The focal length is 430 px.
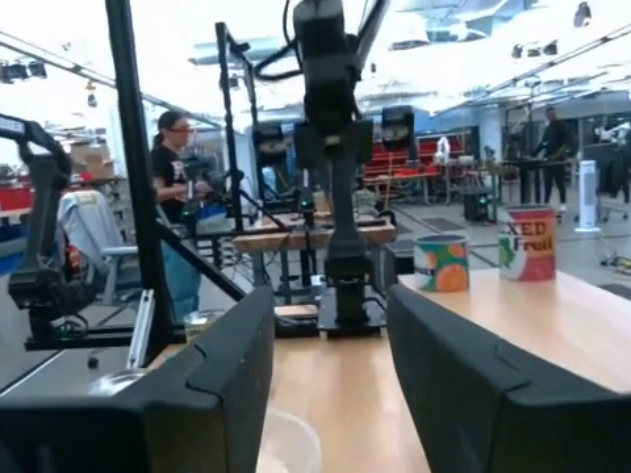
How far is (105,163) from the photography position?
14.359 feet

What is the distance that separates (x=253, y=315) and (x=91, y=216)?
2.725 m

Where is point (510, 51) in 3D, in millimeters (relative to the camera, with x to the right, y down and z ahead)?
(2059, -1952, 4554)

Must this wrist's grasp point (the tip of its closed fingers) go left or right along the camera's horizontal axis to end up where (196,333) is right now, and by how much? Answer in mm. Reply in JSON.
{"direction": "left", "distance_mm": 179}

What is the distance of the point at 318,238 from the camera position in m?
1.885

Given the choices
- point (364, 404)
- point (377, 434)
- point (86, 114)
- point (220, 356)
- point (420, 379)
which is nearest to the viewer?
point (220, 356)

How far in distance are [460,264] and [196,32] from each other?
452.1 cm

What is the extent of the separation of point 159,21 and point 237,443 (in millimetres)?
4876

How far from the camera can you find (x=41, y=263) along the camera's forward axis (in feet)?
2.581

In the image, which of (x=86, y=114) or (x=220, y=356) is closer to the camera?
(x=220, y=356)

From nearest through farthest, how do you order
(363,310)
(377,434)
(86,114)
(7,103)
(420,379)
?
(420,379) < (377,434) < (363,310) < (7,103) < (86,114)

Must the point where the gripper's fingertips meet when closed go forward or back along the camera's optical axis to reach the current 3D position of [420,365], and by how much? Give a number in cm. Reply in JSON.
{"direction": "back", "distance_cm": 2.2}

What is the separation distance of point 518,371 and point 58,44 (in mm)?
4964

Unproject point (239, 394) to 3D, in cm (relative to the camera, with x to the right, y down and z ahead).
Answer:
(-1.1, 2.3, 6.1)

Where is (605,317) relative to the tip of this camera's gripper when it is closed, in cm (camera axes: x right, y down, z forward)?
(25.2, 5.4, 27.8)

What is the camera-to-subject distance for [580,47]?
14.715 ft

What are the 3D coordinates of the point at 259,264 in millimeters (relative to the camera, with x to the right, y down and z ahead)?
(-268, 134, 2021)

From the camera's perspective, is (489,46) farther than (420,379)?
Yes

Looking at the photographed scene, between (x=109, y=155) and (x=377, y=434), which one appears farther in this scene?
(x=109, y=155)

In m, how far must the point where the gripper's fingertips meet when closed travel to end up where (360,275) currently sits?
0.664

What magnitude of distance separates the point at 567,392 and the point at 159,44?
193.38 inches

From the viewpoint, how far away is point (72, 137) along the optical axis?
4.338 metres

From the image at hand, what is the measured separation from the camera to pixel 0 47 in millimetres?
3713

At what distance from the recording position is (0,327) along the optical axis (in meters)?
3.377

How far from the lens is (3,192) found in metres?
3.487

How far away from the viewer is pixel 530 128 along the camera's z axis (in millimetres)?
4556

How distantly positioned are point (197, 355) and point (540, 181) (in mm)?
5020
